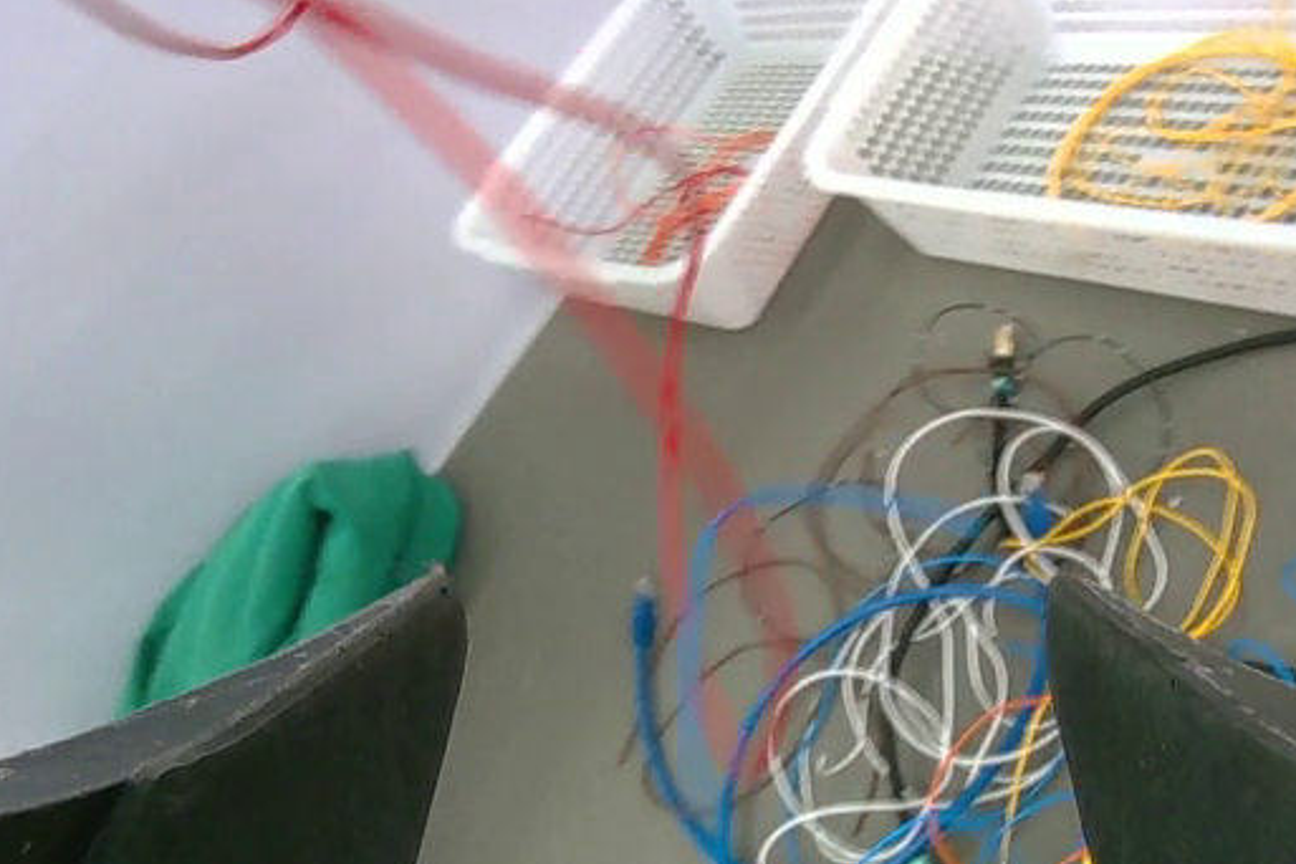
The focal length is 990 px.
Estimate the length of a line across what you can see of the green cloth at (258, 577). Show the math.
Physical size ≈ 22.8 cm
Edge pixels: (141, 639), (441, 482)
Size in the image = √((441 − 141)² + (639 − 482)²) = 339 px
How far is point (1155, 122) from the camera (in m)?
0.616
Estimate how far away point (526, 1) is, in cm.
79.7
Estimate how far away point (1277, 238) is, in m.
0.417
